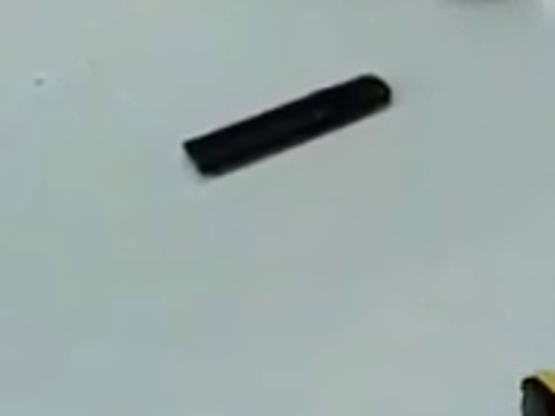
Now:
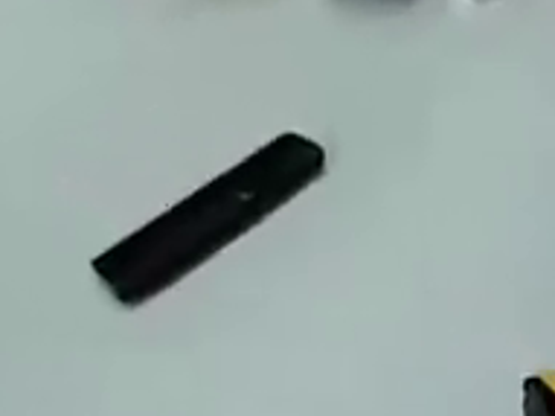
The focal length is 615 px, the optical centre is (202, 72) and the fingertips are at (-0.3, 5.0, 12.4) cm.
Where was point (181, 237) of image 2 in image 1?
[261, 133]
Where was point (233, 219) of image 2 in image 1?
[307, 127]
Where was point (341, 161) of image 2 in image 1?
[406, 101]
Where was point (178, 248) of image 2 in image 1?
[257, 141]
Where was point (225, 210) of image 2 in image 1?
[301, 121]
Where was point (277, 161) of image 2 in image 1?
[352, 93]
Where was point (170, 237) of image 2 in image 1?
[251, 133]
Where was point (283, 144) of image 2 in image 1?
[360, 82]
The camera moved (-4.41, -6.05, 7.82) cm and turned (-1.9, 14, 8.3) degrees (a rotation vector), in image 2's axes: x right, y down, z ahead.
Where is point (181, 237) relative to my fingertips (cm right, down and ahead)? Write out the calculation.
Match in image 1: (261, 133)
Lens distortion: small
With the camera's turn undone = (261, 133) rotated by (1.9, -14, -8.3) degrees = (117, 114)
Parallax in y = 114 - 237 = -123 px
Pixels from centre = 114 - 72 = 42 px
Depth = (focal length * move down - pixels from centre * move ahead) / parallax = (615 * (-6.05) - 42 * 7.82) / (-123) = (-3720.75 - 328.44) / (-123) = -4049.19 / (-123) = 32.9 cm
Right of the camera ≈ -1.1 cm
Down from the camera ≈ 9.0 cm
From the fingertips = (right, down, depth) - fingertips = (-1.1, 9.0, 32.9) - (-0.3, 5.0, 12.4) = (-0.8, 4.0, 20.5) cm
Would closing now pinch that exact spot? no
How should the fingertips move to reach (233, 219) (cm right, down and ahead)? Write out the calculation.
Match in image 1: (307, 127)
Lens distortion: small
With the camera's turn undone = (307, 127) rotated by (1.9, -14, -8.3) degrees = (161, 101)
Parallax in y = 101 - 219 = -118 px
Pixels from centre = 101 - 72 = 29 px
Depth = (focal length * move down - pixels from centre * move ahead) / parallax = (615 * (-6.05) - 29 * 7.82) / (-118) = (-3720.75 - 226.78) / (-118) = -3947.53 / (-118) = 33.5 cm
Right of the camera ≈ 1.8 cm
Down from the camera ≈ 8.2 cm
From the fingertips = (right, down, depth) - fingertips = (1.8, 8.2, 33.5) - (-0.3, 5.0, 12.4) = (2.1, 3.2, 21.1) cm
Would closing now pinch that exact spot? no
